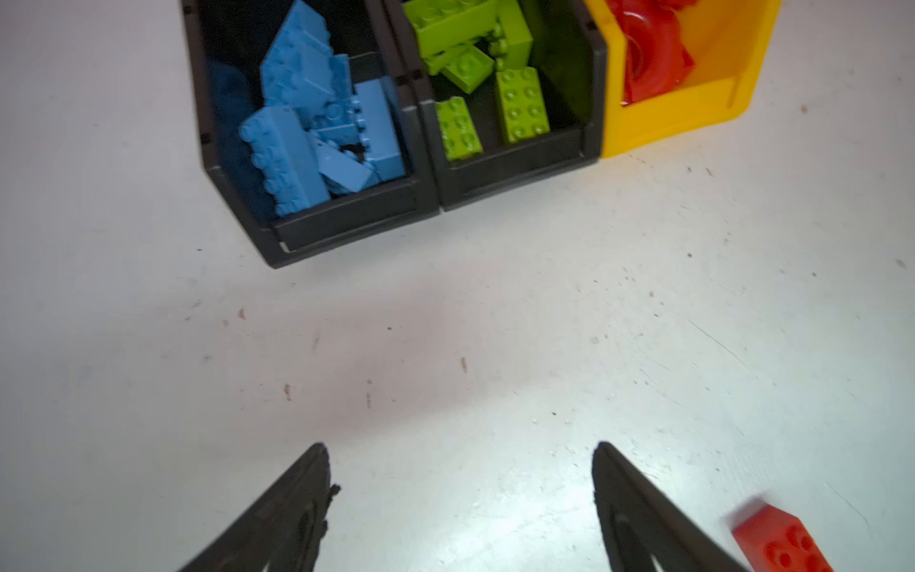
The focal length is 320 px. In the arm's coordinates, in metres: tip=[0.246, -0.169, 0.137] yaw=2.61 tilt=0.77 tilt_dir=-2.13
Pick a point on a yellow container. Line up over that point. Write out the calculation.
Yellow container: at (726, 28)
Where the gripper would land: (453, 421)
Gap right in the image ≈ 0.197 m
Gap up in the image ≈ 0.251 m
Image right, in the arm's axes = (cos(yaw), sin(yaw)) = (cos(2.61), sin(2.61)) = (-0.862, 0.507)
Image up, in the arm's axes = (-sin(yaw), cos(yaw)) = (-0.507, -0.862)
Move = gap right × image right + gap up × image up = 0.197 × (-0.862, 0.507) + 0.251 × (-0.507, -0.862) = (-0.297, -0.116) m
New position = tip + move = (0.246, -0.169) + (-0.297, -0.116) = (-0.051, -0.285) m
Distance to move = √((-0.297)² + (-0.116)²) = 0.319 m
Lined up before the move (within 0.02 m)? 0.319 ≥ 0.02, so no
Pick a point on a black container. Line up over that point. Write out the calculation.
Black container: at (230, 28)
Where the gripper would land: (453, 421)
Gap right in the image ≈ -0.162 m
Gap up in the image ≈ 0.252 m
Image right, in the arm's axes = (cos(yaw), sin(yaw)) = (cos(2.61), sin(2.61)) = (-0.862, 0.507)
Image up, in the arm's axes = (-sin(yaw), cos(yaw)) = (-0.507, -0.862)
Move = gap right × image right + gap up × image up = -0.162 × (-0.862, 0.507) + 0.252 × (-0.507, -0.862) = (0.012, -0.299) m
New position = tip + move = (0.246, -0.169) + (0.012, -0.299) = (0.258, -0.468) m
Distance to move = √(0.012² + (-0.299)²) = 0.299 m
Lined up before the move (within 0.02 m)? 0.299 ≥ 0.02, so no
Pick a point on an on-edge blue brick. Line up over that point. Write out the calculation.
On-edge blue brick: at (271, 132)
Where the gripper would land: (453, 421)
Gap right in the image ≈ -0.116 m
Gap up in the image ≈ 0.165 m
Image right, in the arm's axes = (cos(yaw), sin(yaw)) = (cos(2.61), sin(2.61)) = (-0.862, 0.507)
Image up, in the arm's axes = (-sin(yaw), cos(yaw)) = (-0.507, -0.862)
Move = gap right × image right + gap up × image up = -0.116 × (-0.862, 0.507) + 0.165 × (-0.507, -0.862) = (0.016, -0.201) m
New position = tip + move = (0.246, -0.169) + (0.016, -0.201) = (0.262, -0.370) m
Distance to move = √(0.016² + (-0.201)²) = 0.202 m
Lined up before the move (within 0.02 m)? 0.202 ≥ 0.02, so no
